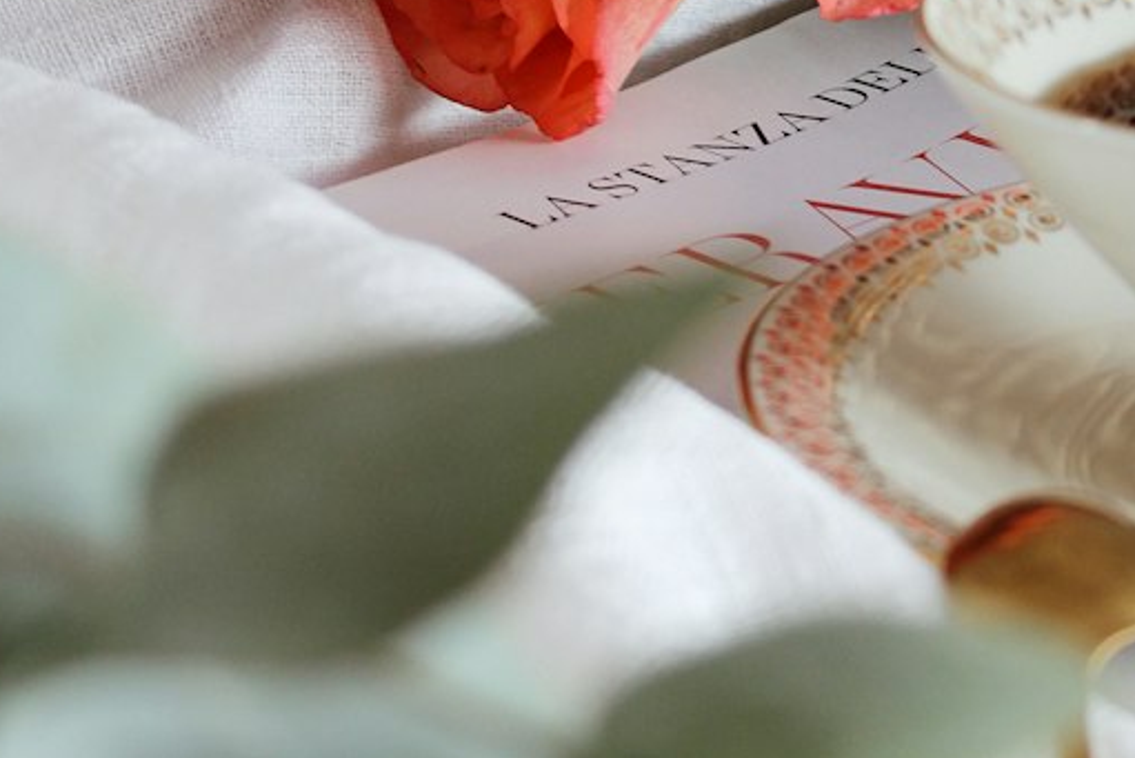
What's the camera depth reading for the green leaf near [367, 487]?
It's about 287 mm away.
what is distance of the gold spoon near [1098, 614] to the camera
Estimated at 434 mm.
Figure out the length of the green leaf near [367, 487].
Around 44 mm long.
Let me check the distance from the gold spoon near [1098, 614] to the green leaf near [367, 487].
They're about 160 mm apart.
